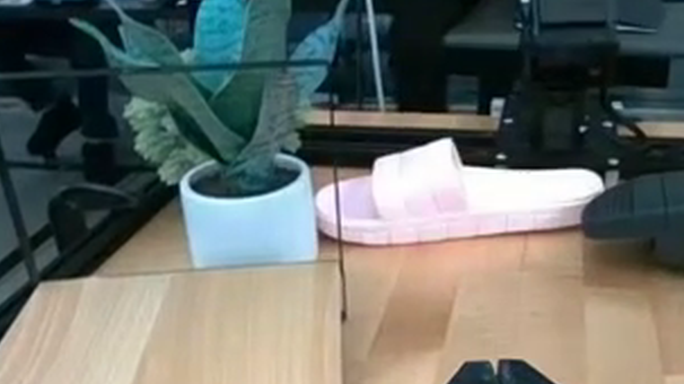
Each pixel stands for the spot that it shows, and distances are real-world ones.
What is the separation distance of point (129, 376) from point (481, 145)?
47.2 centimetres

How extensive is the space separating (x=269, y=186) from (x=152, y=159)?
0.13 meters

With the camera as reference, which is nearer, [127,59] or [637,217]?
[127,59]

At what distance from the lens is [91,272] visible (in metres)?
0.59

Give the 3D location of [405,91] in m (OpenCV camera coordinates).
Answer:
(0.100, -0.152, 1.142)

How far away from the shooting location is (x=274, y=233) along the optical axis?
0.54 meters

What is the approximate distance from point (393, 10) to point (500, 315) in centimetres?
70.2

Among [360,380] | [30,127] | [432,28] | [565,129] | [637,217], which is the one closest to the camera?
[360,380]

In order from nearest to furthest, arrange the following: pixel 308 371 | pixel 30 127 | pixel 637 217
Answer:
pixel 308 371 < pixel 637 217 < pixel 30 127

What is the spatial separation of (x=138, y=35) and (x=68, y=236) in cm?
23.6

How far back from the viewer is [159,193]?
0.70 metres

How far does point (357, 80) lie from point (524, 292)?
0.65 meters

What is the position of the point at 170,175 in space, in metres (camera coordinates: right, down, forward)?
(-0.136, -0.012, 0.615)

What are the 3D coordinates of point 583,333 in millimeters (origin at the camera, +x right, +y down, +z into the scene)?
(164, 95, 473)

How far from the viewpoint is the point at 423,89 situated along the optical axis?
44.56 inches

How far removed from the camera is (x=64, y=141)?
3.05 m

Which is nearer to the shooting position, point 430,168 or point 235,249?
point 235,249

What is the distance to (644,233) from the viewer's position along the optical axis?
20.18 inches

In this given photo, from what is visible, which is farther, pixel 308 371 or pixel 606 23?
pixel 606 23

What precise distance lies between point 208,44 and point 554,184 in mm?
299

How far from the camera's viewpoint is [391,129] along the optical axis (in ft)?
2.67

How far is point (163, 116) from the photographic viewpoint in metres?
0.61

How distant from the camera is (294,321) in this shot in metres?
0.43
